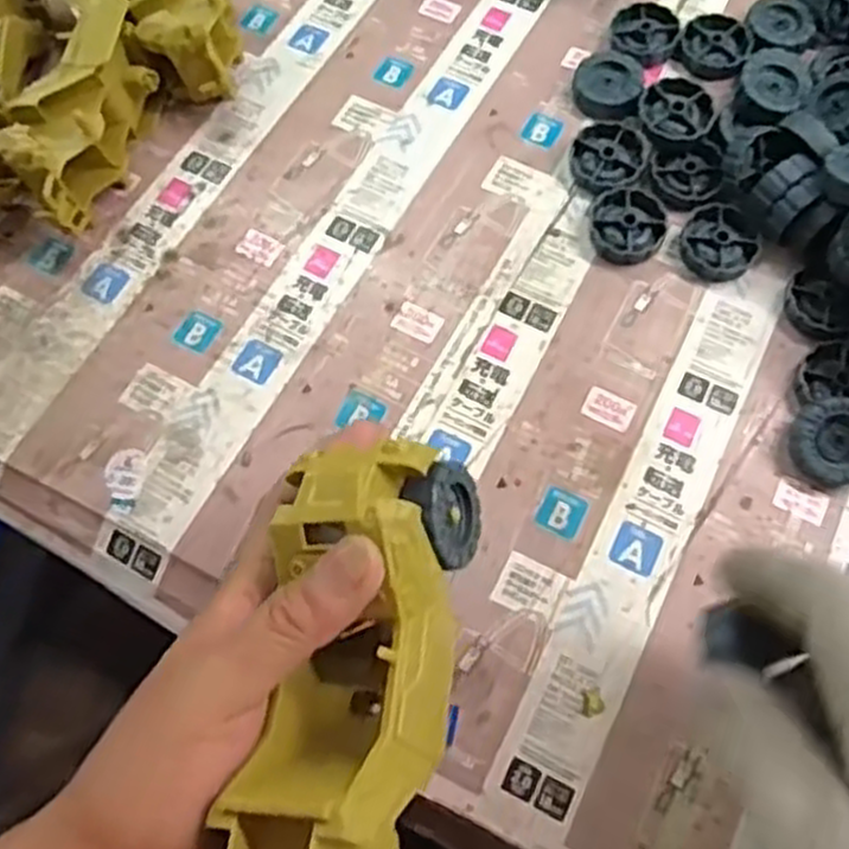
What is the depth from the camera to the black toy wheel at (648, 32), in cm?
49.7
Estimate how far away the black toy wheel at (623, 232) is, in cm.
44.6
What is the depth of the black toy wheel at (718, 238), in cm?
44.2
